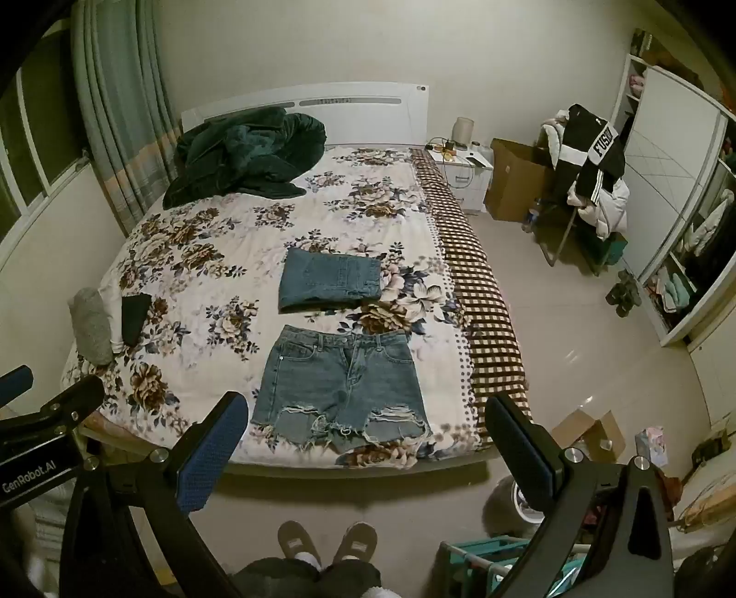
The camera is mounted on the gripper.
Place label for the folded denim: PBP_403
From the camera's point of view, is the spot at pixel (438,107) or the spot at pixel (474,350) farther away? Answer in a sentence.
Answer:
Looking at the spot at pixel (474,350) and the spot at pixel (438,107), the one further back is the spot at pixel (438,107).
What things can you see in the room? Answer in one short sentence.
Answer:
I can see a bed with a floral cover, denim clothing, a dark green bundle of fabric, a curtain, a nightstand, cardboard boxes and a wardrobe.
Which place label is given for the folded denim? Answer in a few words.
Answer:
The label is PBP_403.
When you look at this photo, can you tell me which of the two, the bed @ (193,258) or the point @ (342,384), is positioned farther away from the camera that took it? Answer in a sentence.
Answer:
Between the bed @ (193,258) and the point @ (342,384), the object deeper in the scene is the bed.
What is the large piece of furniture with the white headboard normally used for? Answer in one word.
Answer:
Sleeping
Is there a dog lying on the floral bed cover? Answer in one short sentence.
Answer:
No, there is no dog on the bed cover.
